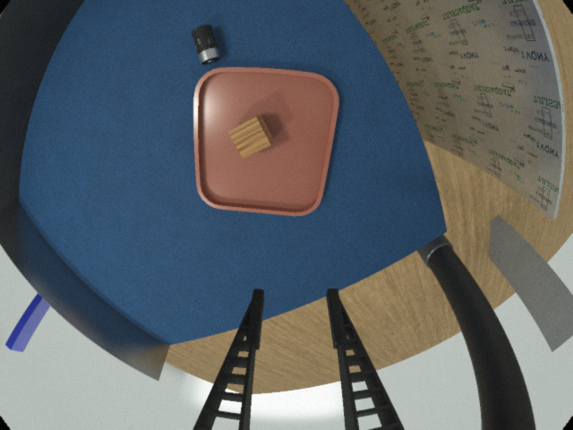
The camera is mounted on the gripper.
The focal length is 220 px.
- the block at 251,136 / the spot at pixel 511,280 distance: 2642 mm
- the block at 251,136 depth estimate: 294 mm
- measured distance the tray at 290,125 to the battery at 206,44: 189 mm
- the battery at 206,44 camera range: 234 mm
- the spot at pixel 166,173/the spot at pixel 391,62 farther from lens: The spot at pixel 391,62
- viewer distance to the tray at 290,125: 330 mm
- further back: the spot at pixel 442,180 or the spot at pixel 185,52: The spot at pixel 442,180
